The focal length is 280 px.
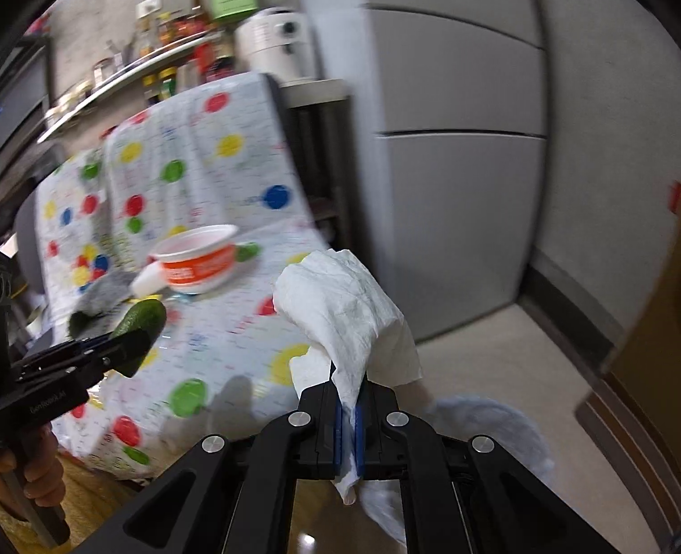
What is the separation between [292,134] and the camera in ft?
1.529

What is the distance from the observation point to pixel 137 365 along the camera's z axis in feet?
0.487

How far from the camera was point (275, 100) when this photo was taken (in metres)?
0.431

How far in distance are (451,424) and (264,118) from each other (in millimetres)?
634

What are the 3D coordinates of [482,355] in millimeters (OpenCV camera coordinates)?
(433, 235, 740)

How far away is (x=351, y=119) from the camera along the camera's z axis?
1.895 ft

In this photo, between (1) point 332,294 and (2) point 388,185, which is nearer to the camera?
(1) point 332,294

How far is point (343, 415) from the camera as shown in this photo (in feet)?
0.287

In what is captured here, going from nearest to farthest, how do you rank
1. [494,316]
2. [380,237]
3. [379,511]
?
1. [379,511]
2. [380,237]
3. [494,316]

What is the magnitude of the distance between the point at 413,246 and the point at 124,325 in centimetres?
57.3

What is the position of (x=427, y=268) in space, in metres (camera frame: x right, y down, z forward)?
(0.216, -0.022, 0.663)

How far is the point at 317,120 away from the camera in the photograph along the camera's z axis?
0.570 m

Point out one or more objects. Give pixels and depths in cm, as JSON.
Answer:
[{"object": "crumpled white paper tissue", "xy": [343, 304], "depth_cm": 12.2}, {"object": "pale blue cloth", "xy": [478, 429], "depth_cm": 38.6}, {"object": "cucumber stub", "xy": [143, 316], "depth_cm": 16.1}]

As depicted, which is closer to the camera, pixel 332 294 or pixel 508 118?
pixel 332 294

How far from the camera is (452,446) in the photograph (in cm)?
6.7

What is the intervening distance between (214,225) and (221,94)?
0.873ft

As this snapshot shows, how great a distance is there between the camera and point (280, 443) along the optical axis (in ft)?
0.210

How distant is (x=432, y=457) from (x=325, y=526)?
637 millimetres
